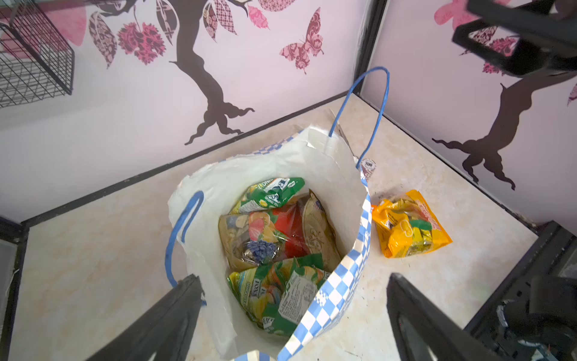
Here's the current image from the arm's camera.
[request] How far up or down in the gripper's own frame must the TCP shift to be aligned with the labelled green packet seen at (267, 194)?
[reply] 5.1 inches down
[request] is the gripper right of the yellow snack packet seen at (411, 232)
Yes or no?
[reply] no
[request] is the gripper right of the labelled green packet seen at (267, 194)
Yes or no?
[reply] yes
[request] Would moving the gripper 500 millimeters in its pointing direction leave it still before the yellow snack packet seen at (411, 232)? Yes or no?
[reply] no
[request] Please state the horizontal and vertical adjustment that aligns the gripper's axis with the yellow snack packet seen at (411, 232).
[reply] 10.2 inches right; 8.4 inches down
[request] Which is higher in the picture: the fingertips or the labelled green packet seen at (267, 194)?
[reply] the labelled green packet seen at (267, 194)
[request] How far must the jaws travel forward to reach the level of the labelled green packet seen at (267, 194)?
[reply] 10.9 inches
